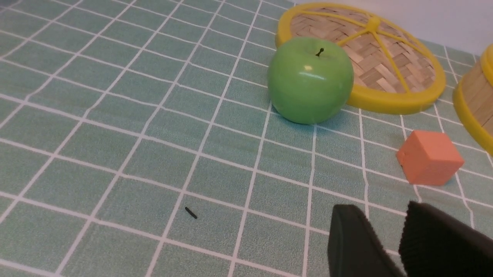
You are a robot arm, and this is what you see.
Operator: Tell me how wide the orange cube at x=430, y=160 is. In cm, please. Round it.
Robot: 5 cm
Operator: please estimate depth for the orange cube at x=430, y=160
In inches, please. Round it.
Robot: 12 in
